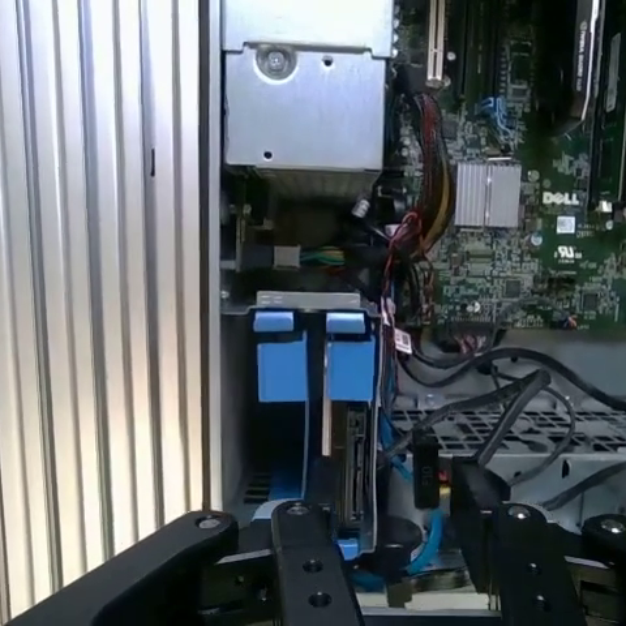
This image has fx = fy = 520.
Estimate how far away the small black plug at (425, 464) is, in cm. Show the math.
Physical size ≈ 2.6 cm
Endpoints: (424, 433), (427, 509)
Apparent size = √((427 − 424)² + (509 − 433)²) = 76 px
Depth = focal length × physical size / apparent size = 520 × 2.6 / 76 = 17.8 cm
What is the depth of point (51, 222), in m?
0.35
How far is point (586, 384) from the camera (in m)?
0.37
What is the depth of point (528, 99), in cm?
34.6
